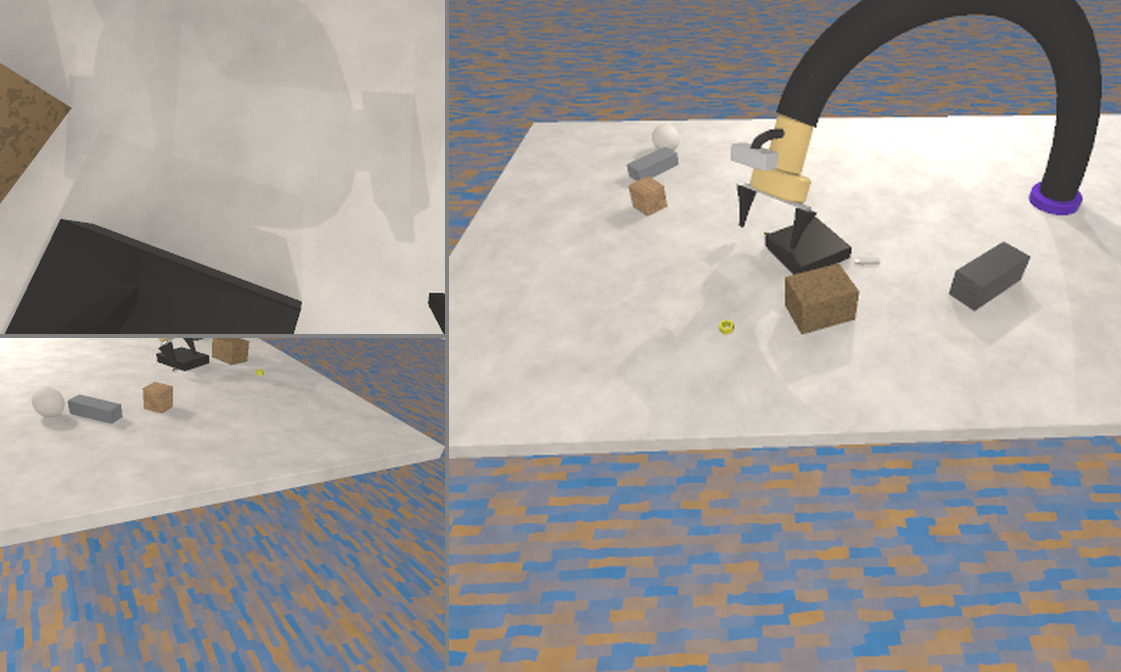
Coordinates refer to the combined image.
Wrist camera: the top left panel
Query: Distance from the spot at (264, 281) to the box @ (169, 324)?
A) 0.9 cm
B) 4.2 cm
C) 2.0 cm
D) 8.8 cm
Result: B
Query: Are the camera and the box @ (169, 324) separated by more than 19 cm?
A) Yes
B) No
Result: B
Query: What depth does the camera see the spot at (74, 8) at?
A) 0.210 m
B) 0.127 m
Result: A
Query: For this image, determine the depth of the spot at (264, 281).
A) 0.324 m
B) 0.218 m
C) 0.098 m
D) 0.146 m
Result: D
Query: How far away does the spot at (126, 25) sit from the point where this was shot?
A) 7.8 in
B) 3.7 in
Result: A
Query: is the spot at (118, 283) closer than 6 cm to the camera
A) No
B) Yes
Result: A
